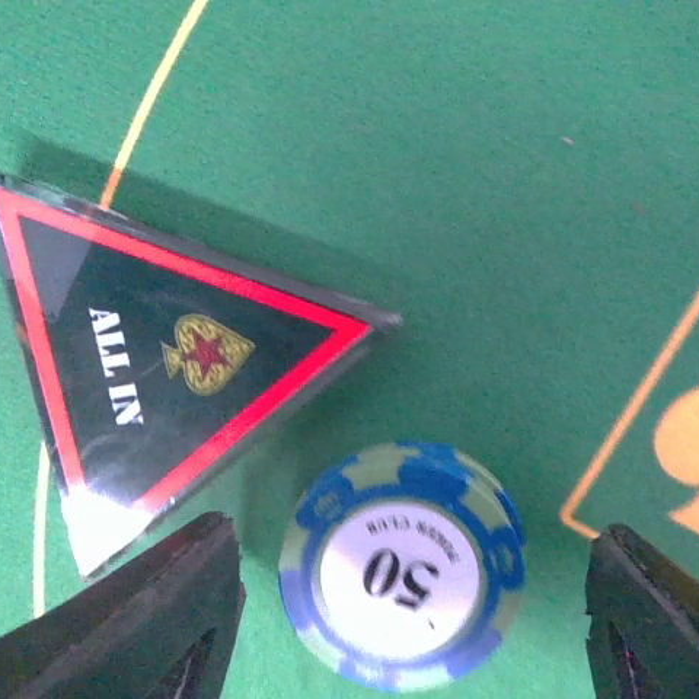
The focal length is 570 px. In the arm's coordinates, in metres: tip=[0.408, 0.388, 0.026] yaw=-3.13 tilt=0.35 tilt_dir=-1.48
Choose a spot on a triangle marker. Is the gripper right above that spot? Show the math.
Triangle marker: pixel (168, 348)
Where the gripper would land: (419, 550)
Gap right in the picture ≈ -0.039 m
Gap up in the picture ≈ 0.034 m
Picture right, in the arm's axes = (cos(yaw), sin(yaw)) = (cos(-3.13), sin(-3.13)) = (-1.000, -0.012)
Picture up, in the arm's axes = (-sin(yaw), cos(yaw)) = (0.012, -1.000)
Move = gap right × picture right + gap up × picture up = -0.039 × (-1.000, -0.012) + 0.034 × (0.012, -1.000) = (0.039, -0.034) m
Goal = tip + move = (0.408, 0.388) + (0.039, -0.034) = (0.447, 0.354) m
Distance to move = √(0.039² + (-0.034)²) = 0.052 m
Lined up (within 0.02 m)? 0.052 ≥ 0.02, so no
